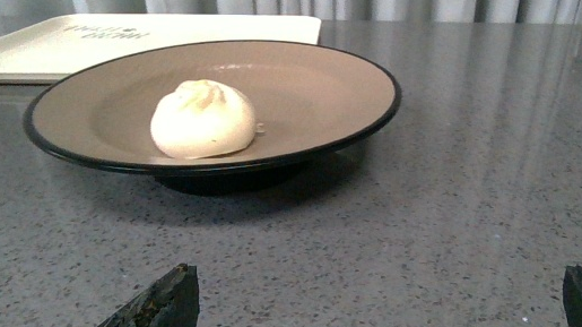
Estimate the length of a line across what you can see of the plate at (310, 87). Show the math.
Actual size ≈ 19.5 cm
Edge pixels: (27, 133), (398, 104)
Apparent size = sqrt((398 - 27)^2 + (133 - 104)^2) = 372 px
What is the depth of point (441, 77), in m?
0.46
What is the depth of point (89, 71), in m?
0.31
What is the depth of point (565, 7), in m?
0.69
